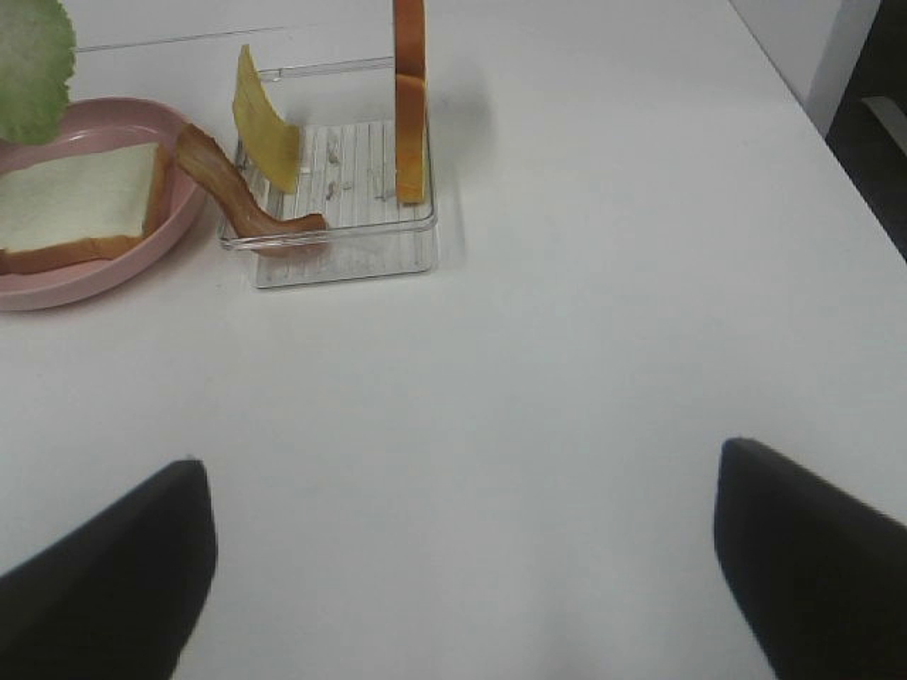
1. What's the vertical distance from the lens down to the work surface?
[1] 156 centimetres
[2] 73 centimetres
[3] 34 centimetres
[3]
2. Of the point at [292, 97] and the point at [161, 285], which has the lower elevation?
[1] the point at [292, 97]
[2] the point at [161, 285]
[2]
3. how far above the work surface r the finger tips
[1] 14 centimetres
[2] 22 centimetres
[2]
